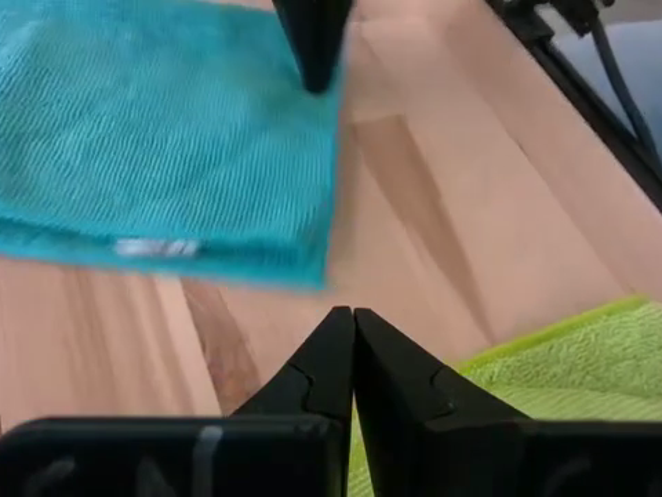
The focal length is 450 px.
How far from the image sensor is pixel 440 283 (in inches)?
7.31

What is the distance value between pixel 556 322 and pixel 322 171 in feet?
0.387

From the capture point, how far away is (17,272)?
0.157 metres

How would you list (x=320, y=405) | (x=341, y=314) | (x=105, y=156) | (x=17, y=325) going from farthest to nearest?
1. (x=105, y=156)
2. (x=17, y=325)
3. (x=341, y=314)
4. (x=320, y=405)

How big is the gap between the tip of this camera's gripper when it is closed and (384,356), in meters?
0.033

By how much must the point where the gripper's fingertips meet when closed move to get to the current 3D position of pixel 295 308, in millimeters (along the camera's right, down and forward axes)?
(-21, 3, 60)

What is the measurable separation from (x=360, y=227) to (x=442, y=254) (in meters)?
0.037

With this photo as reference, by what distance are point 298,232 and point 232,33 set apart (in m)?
0.120

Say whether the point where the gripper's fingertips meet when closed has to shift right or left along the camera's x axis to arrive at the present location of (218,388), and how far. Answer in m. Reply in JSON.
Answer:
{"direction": "left", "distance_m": 0.046}

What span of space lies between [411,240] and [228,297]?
0.265 ft

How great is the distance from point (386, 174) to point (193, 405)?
12.7 cm

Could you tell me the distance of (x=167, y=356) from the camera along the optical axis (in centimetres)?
15.3

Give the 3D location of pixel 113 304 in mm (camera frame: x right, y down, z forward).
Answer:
(-78, 20, 158)

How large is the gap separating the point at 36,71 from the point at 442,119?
194 millimetres

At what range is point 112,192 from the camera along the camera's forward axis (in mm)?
177

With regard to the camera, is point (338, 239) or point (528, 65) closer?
point (338, 239)

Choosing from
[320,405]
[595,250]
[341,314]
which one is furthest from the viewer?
[595,250]

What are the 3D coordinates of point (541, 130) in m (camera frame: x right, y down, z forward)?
(0.112, -0.063, 0.240)

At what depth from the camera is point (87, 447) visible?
1.29 inches

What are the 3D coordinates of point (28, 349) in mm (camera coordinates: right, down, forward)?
(-102, 34, 146)

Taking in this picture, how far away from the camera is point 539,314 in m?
0.187

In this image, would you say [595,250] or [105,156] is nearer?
[105,156]

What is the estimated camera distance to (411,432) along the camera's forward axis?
6.2 cm

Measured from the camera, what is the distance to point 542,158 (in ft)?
0.756

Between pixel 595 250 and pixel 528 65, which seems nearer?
pixel 595 250

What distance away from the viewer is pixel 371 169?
0.208 m

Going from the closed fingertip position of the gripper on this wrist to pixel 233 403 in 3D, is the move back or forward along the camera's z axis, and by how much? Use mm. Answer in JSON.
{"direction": "forward", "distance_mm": 41}
